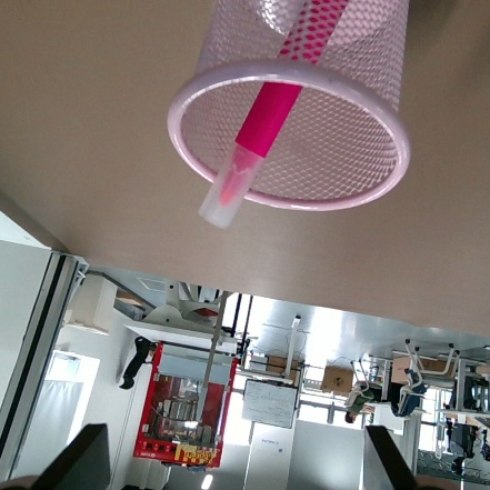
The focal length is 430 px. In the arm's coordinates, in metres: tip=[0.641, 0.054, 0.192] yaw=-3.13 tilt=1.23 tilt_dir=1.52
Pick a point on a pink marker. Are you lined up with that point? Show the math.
Pink marker: at (310, 33)
Going straight down, the gripper lands at: (287, 164)
Offset right in the image ≈ 0.004 m
Offset up in the image ≈ 0.073 m
Image right, in the arm's axes = (cos(yaw), sin(yaw)) = (cos(-3.13), sin(-3.13)) = (-1.000, -0.012)
Image up, in the arm's axes = (-sin(yaw), cos(yaw)) = (0.012, -1.000)
Move = offset right × image right + offset up × image up = 0.004 × (-1.000, -0.012) + 0.073 × (0.012, -1.000) = (-0.003, -0.073) m
New position = tip + move = (0.641, 0.054) + (-0.003, -0.073) = (0.638, -0.019) m
Distance to move = √((-0.003)² + (-0.073)²) = 0.073 m
Lined up (within 0.02 m)? 0.073 ≥ 0.02, so no
